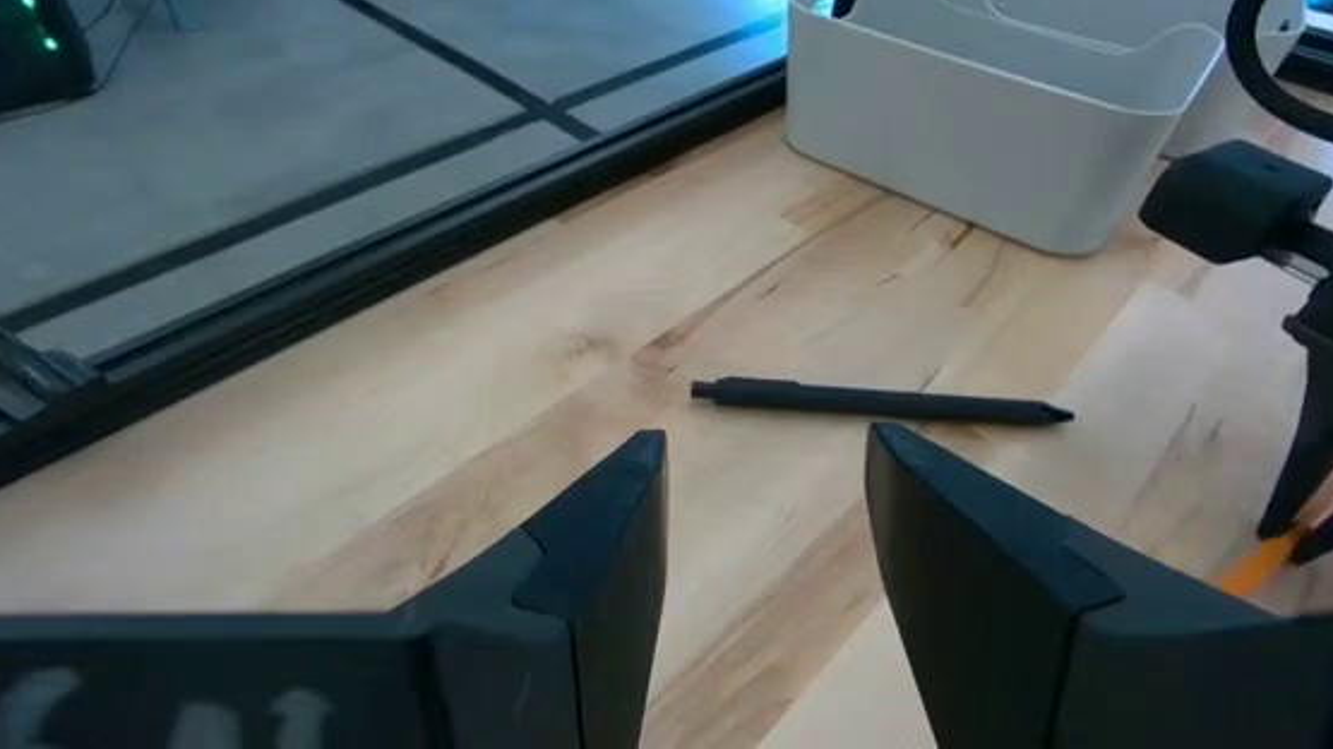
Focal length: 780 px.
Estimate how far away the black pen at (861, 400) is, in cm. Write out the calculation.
Real size ≈ 14.4 cm
Edge pixels: (692, 388), (1073, 416)
Size in the image = √((1073 − 692)² + (416 − 388)²) = 382 px
Depth = focal length × real size / size in the image = 780 × 14.4 / 382 = 29.4 cm
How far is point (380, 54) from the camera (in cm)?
232.7
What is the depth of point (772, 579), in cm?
24.2
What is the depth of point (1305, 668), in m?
0.038
